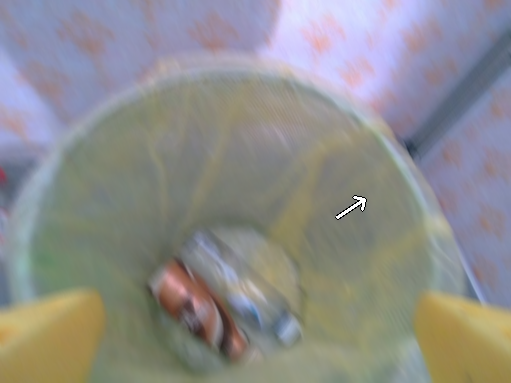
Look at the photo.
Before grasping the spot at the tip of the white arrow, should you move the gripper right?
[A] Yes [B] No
[A]
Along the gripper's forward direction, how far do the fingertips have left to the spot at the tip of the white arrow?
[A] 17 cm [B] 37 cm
[A]
